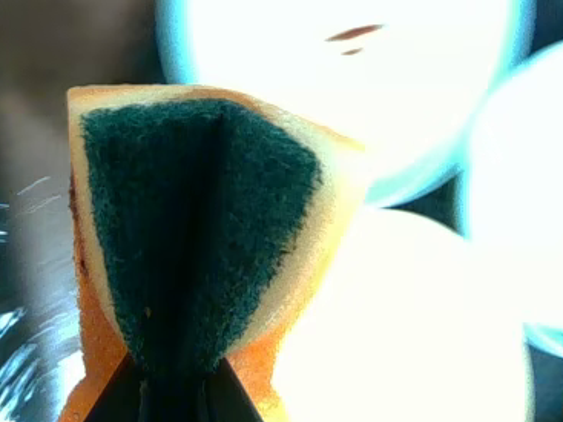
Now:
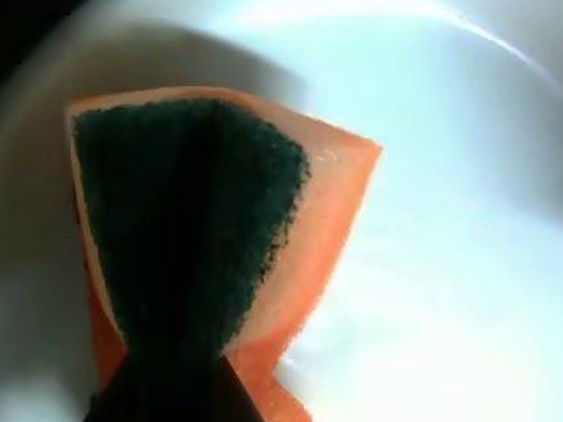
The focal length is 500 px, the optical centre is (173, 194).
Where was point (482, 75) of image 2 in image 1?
out of view
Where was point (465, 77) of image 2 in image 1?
out of view
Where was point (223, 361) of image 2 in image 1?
on the gripper
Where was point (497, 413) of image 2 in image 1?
out of view
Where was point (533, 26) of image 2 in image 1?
out of view
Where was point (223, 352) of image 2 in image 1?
on the gripper
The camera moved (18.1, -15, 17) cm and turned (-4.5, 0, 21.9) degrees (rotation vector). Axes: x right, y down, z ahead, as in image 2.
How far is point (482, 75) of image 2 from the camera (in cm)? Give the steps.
Same point in image 1: out of view, so can't triangulate
Depth ≈ 11.1 cm
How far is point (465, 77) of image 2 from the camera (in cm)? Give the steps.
Same point in image 1: out of view, so can't triangulate
Depth ≈ 11.0 cm
